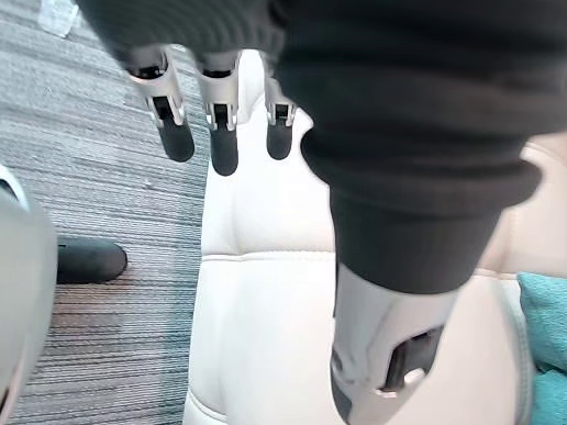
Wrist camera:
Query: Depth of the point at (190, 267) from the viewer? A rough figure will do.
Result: 59 cm
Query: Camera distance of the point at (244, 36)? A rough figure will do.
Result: 7 cm
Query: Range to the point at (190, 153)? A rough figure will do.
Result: 18 cm
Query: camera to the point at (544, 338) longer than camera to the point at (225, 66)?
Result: yes
